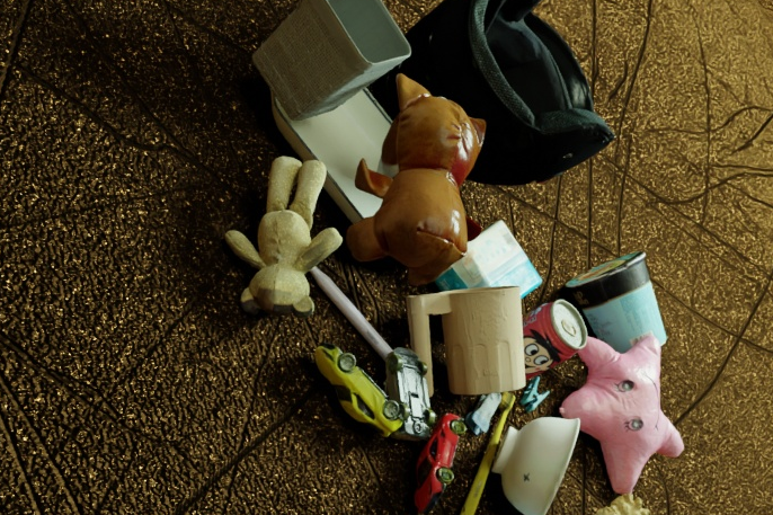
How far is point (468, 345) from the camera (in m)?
1.005
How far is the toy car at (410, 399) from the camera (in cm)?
98.7
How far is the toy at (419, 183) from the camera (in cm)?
102.9
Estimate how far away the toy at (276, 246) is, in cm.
92.7
